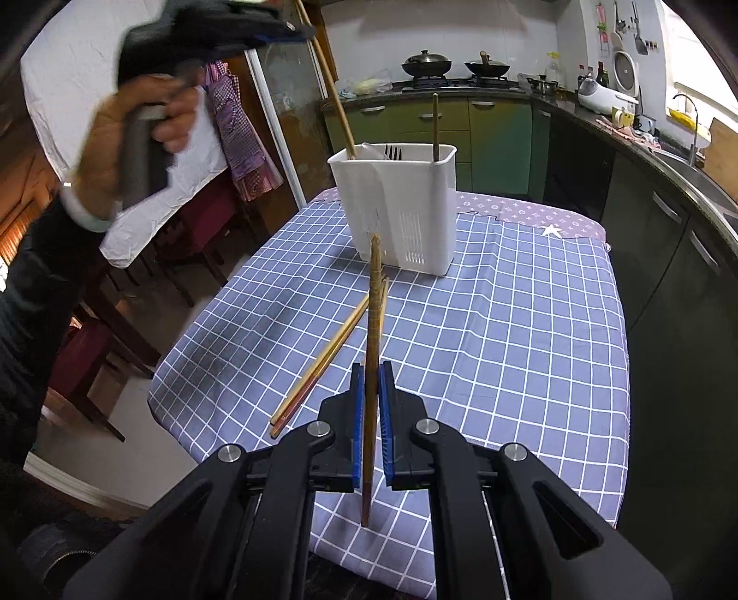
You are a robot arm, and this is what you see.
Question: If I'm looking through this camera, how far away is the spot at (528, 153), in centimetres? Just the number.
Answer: 140

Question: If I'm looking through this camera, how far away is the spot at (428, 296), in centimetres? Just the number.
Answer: 34

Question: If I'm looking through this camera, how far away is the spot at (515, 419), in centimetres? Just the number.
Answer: 22

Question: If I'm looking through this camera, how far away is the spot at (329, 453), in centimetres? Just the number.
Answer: 7

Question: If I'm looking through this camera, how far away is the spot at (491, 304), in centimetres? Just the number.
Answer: 32

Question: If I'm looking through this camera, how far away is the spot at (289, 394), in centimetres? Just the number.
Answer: 29

